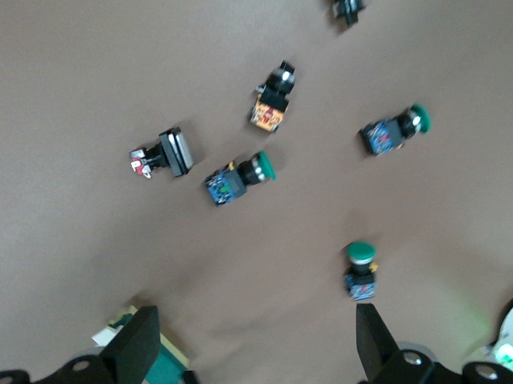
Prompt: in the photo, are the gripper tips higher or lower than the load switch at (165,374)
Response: higher

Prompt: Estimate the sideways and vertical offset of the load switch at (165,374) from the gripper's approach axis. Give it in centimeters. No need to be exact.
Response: 14 centimeters to the left, then 22 centimeters down

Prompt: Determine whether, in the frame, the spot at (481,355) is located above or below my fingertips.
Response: below

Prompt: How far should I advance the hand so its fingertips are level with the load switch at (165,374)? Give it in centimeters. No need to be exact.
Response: 25 centimeters

